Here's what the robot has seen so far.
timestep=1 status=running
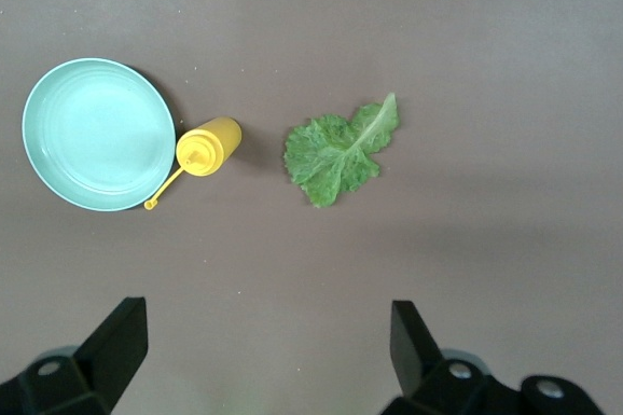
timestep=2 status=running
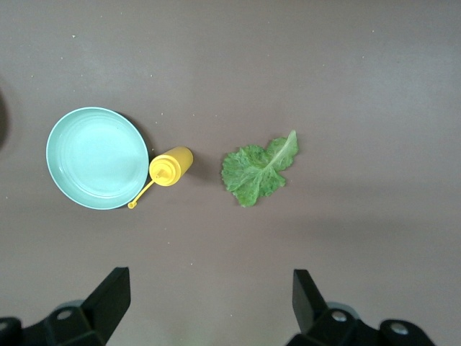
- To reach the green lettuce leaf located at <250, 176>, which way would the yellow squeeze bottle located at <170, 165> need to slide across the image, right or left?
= right
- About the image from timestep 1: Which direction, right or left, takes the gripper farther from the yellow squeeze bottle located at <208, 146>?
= right
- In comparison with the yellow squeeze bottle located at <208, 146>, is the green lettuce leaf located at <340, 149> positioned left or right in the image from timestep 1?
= right
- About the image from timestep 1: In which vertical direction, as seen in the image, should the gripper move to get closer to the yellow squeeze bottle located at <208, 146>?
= up
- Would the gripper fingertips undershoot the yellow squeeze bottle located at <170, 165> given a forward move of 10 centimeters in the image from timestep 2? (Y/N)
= Y
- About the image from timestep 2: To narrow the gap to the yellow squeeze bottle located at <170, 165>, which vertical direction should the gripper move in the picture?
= up
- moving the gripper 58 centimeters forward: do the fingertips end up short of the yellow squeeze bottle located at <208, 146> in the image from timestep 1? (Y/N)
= N
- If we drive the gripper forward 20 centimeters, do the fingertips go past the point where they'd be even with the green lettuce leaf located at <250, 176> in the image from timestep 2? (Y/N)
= N
